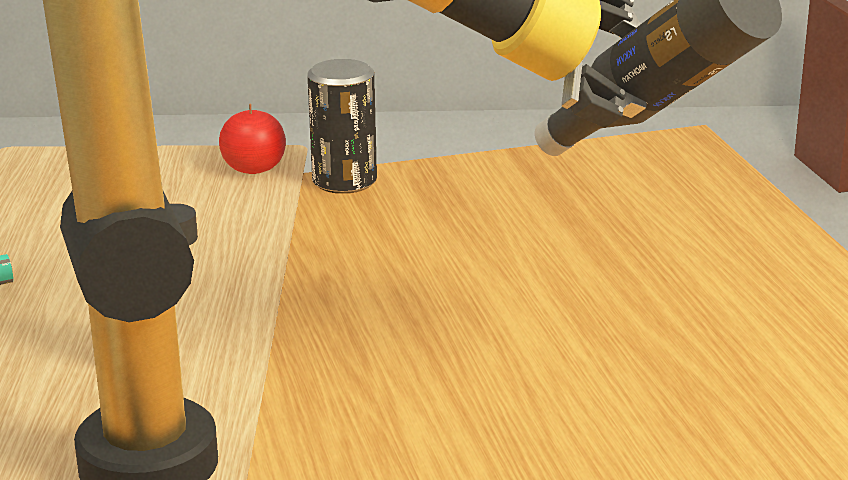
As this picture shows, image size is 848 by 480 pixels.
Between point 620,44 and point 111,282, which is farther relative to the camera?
point 620,44

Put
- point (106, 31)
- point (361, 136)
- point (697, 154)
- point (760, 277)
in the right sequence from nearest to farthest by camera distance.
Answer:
point (106, 31) → point (760, 277) → point (361, 136) → point (697, 154)

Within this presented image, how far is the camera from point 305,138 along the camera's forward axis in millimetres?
3884

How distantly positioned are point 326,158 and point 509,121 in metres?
2.39

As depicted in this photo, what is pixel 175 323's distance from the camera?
44.76 inches

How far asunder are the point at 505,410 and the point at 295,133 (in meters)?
2.70

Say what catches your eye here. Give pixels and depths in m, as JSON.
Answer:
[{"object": "bottle", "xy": [669, 59], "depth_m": 1.131}]

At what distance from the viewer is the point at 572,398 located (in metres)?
1.28

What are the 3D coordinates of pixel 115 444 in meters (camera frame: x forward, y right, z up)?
(1.158, -0.221, -0.146)

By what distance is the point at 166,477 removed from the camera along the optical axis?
1.14 meters

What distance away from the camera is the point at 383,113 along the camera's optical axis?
13.190 ft

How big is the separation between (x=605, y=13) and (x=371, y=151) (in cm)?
47.9

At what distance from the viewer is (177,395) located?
45.52 inches

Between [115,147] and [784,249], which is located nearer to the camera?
[115,147]

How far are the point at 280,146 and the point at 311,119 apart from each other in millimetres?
59

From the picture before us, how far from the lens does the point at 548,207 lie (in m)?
1.59

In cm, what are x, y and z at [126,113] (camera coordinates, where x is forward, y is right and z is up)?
(104.2, -19.2, 8.1)

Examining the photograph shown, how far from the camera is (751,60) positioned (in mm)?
3983
